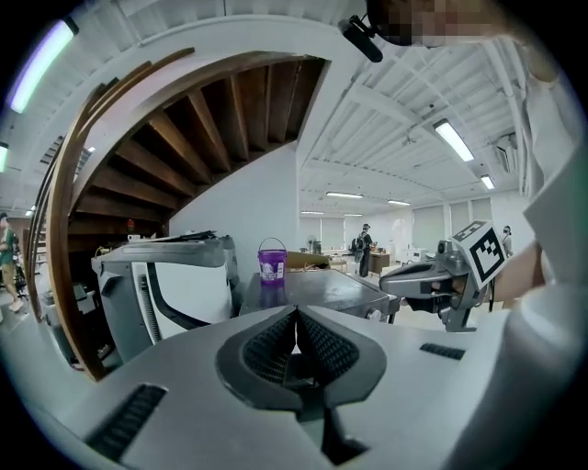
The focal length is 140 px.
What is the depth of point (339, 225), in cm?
542.8
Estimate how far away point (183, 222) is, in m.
1.522
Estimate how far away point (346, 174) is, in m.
2.845
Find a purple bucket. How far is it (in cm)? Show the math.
Pixel: (272, 260)
Endpoints: (259, 261), (285, 261)
Size in the image = 285 − 259 = 26 px
Physical size ≈ 13.6 cm
Depth = focal length × physical size / size in the image = 140 × 13.6 / 26 = 73.2 cm
